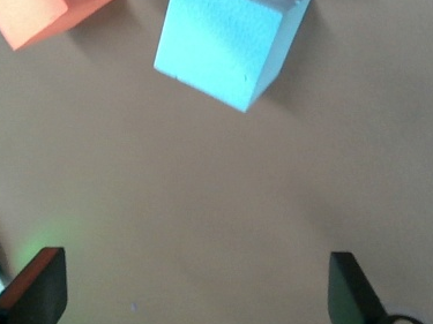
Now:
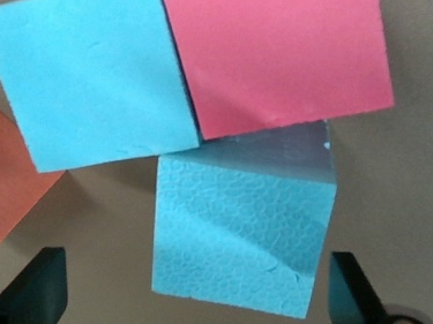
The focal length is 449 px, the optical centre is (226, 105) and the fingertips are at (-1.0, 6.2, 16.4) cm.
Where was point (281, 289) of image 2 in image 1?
[233, 84]
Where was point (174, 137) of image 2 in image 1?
out of view
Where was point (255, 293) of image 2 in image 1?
[216, 83]
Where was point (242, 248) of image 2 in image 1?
[215, 47]
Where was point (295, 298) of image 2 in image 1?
[240, 92]
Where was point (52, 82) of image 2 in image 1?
out of view
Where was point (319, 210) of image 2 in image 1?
[268, 30]
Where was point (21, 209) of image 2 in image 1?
[88, 0]
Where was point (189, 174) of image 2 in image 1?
out of view
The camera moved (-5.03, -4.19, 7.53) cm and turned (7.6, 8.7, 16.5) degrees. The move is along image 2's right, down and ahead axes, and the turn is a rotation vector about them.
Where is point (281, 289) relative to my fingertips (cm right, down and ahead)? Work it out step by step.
In image 1: (233, 84)
Lens distortion: small
Corrected for the turn = (233, 84) rotated by (-7.6, -8.7, -16.5) degrees = (167, 152)
Parallax in y = 152 - 289 = -137 px
Pixels from centre = 152 - 105 = 47 px
Depth = (focal length * move down - pixels from centre * move ahead) / parallax = (449 * (-4.19) - 47 * 7.53) / (-137) = (-1881.31 - 353.91) / (-137) = -2235.22 / (-137) = 16.3 cm
Right of the camera = (x - centre x) * depth / focal length = (281 - 226) * 16.3 / 449 = 2.0 cm
Down from the camera = (y - centre y) * depth / focal length = (289 - 105) * 16.3 / 449 = 6.7 cm
Offset = (right, down, depth) - fingertips = (2.0, 6.7, 16.3) - (-1.0, 6.2, 16.4) = (3.0, 0.5, -0.1) cm
Would closing now pinch that exact spot? maybe
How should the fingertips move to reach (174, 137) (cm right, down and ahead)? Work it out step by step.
In image 1: out of view, so can't triangulate
Depth ~ 14.8 cm
Right of the camera = (x - centre x) * depth / focal length = (174 - 226) * 14.8 / 449 = -1.7 cm
Down from the camera = (y - centre y) * depth / focal length = (137 - 105) * 14.8 / 449 = 1.1 cm
Offset = (right, down, depth) - fingertips = (-1.7, 1.1, 14.8) - (-1.0, 6.2, 16.4) = (-0.7, -5.1, -1.6) cm
Would closing now pinch that exact spot? no
